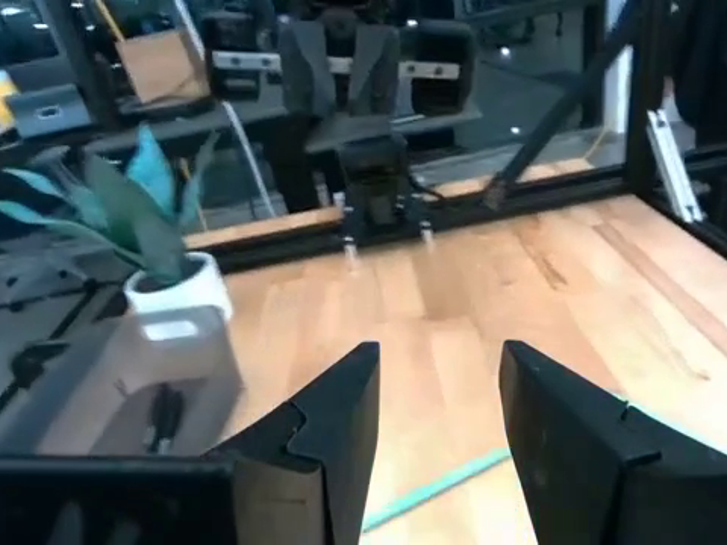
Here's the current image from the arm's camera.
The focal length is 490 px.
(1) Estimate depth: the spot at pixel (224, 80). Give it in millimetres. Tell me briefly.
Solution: Roughly 351 millimetres from the viewpoint.
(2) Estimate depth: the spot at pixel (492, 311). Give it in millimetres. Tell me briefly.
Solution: Roughly 504 millimetres from the viewpoint.
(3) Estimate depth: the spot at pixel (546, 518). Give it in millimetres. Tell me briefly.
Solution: Roughly 78 millimetres from the viewpoint.
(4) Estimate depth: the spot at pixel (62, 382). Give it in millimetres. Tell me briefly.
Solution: Roughly 436 millimetres from the viewpoint.
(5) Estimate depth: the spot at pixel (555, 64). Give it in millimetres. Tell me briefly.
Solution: Roughly 3454 millimetres from the viewpoint.
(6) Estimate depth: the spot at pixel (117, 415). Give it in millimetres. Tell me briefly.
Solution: Roughly 479 millimetres from the viewpoint.
